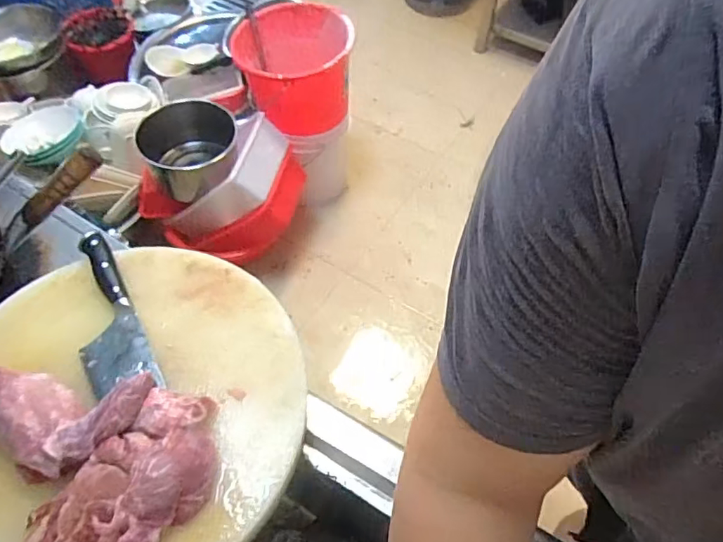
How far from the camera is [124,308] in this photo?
0.61m

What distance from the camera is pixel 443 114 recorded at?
79.73 inches

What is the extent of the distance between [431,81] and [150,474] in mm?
1930

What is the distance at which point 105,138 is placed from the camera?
1.49 metres

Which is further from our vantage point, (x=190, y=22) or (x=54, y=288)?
(x=190, y=22)

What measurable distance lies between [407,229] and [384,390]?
53.0 cm

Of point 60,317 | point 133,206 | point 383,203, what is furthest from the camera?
point 383,203

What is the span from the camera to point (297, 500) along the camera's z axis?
80.1 cm

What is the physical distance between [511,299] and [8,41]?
203.0 cm

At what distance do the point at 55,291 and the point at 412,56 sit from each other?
1863 mm

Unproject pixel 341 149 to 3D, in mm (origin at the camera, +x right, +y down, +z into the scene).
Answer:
(-65, -398, 1774)

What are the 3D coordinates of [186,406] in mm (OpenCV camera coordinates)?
(-175, 135, 540)

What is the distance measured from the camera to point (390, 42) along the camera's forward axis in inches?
85.78

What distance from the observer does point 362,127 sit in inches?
74.33

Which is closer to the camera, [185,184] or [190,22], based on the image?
[185,184]

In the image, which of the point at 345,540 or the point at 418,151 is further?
the point at 418,151

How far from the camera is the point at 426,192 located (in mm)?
1814

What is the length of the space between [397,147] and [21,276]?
1305 mm

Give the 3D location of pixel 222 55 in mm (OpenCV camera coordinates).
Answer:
(-455, -704, 1771)

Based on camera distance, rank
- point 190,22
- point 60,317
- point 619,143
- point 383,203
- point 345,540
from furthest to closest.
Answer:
point 190,22, point 383,203, point 345,540, point 60,317, point 619,143

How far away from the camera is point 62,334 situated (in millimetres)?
587

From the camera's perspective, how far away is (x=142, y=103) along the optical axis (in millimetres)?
1585

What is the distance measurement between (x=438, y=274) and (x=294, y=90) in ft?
2.18
